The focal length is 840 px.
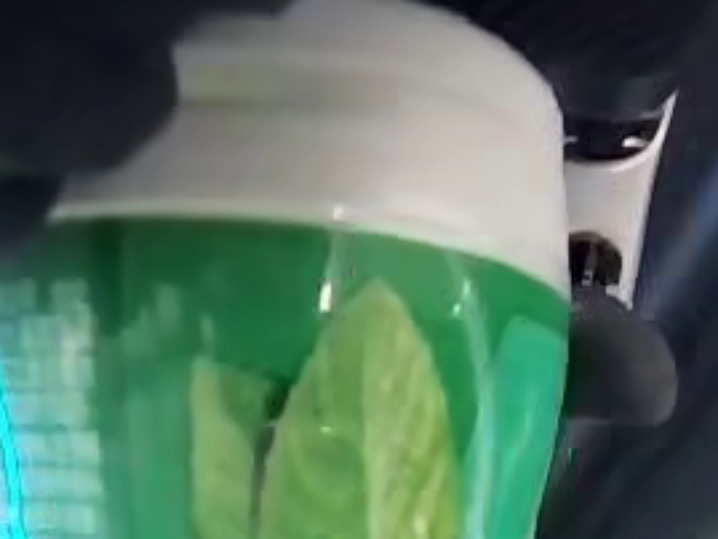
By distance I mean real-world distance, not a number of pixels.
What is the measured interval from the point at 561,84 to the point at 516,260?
0.017 m

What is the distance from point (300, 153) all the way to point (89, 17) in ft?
0.058

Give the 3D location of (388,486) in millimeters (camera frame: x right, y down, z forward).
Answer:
(2, 17, 63)

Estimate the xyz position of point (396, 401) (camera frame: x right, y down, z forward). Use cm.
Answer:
(0.3, 1.0, 6.5)

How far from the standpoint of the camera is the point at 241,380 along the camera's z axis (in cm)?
6.3

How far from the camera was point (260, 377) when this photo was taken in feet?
0.207

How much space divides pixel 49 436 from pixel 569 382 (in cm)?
6.7

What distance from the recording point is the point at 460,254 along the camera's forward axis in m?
0.069

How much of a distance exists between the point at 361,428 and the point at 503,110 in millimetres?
29

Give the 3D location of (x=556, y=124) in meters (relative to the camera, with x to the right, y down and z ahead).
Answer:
(0.018, -0.013, 0.080)

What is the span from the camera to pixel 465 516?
0.066m

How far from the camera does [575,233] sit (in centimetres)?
11.4

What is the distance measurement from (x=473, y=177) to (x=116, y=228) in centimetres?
2.8

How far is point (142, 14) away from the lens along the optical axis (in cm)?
5.6

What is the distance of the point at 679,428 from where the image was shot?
1.843 ft

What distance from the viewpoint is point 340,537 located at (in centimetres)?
6.2

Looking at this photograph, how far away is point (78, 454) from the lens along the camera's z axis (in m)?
0.063

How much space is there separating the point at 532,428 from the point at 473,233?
1.8cm
